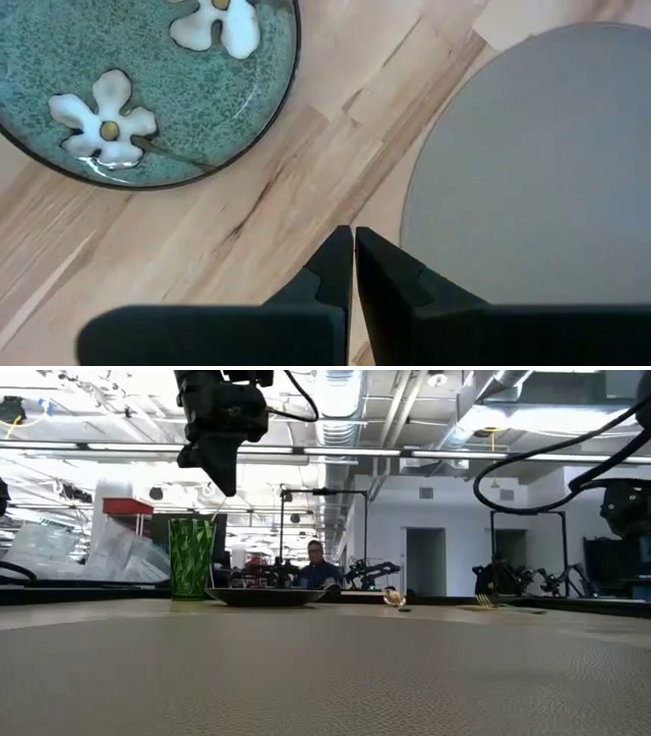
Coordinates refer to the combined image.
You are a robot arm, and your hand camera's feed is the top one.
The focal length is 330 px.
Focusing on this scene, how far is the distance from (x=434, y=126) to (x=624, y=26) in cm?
20.0

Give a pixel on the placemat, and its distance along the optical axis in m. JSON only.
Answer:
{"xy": [538, 173], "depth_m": 0.287}

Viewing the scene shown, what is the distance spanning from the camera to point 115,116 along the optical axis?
226 mm

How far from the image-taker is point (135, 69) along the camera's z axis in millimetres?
227

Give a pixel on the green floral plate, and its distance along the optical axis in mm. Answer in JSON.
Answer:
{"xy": [134, 83], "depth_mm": 227}

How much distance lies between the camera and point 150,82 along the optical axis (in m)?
0.229

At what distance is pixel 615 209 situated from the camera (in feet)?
0.983

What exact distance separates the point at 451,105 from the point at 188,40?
208mm

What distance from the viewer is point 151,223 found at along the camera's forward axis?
0.244 m

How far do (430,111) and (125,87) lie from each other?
0.230 m

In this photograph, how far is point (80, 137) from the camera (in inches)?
8.70

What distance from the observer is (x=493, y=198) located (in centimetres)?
28.2

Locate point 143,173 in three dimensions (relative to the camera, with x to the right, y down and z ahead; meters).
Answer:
(-0.126, -0.009, 0.223)

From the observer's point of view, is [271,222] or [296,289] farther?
[271,222]

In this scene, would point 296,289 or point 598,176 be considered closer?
point 296,289

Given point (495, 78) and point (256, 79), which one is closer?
point (256, 79)

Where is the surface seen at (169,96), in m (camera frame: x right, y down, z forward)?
(-0.112, -0.063, 0.231)

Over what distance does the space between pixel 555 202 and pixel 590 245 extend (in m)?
0.056

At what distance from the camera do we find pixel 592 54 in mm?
289
